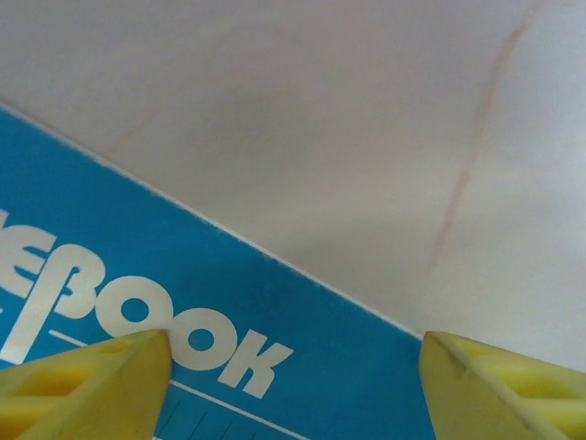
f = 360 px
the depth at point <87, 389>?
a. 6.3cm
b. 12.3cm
a.

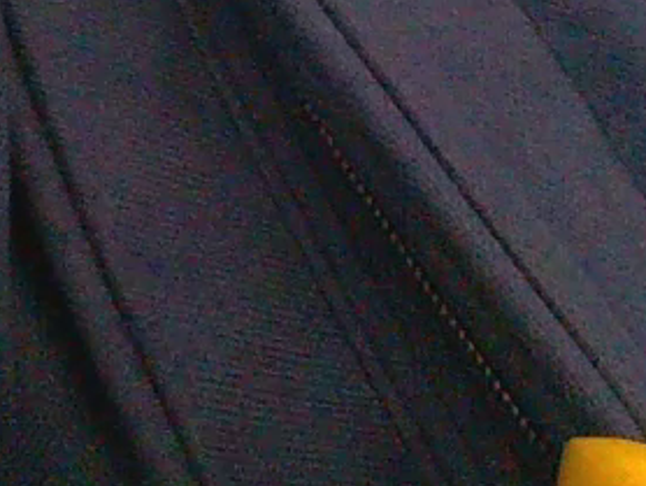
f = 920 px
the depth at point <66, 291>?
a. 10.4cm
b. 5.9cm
a.

